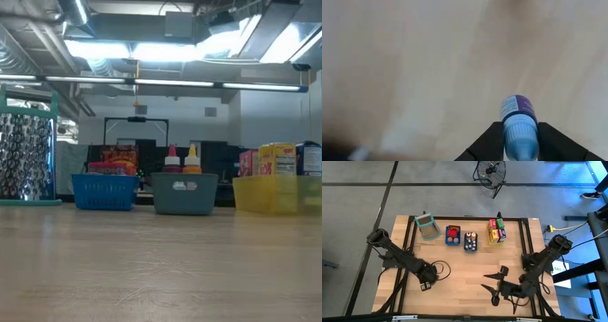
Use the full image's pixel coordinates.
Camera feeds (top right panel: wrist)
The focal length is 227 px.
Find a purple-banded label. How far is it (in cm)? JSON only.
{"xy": [524, 105], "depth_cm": 11.2}
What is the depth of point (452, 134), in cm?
20.4
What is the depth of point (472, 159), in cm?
6.9
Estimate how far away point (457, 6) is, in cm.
15.5
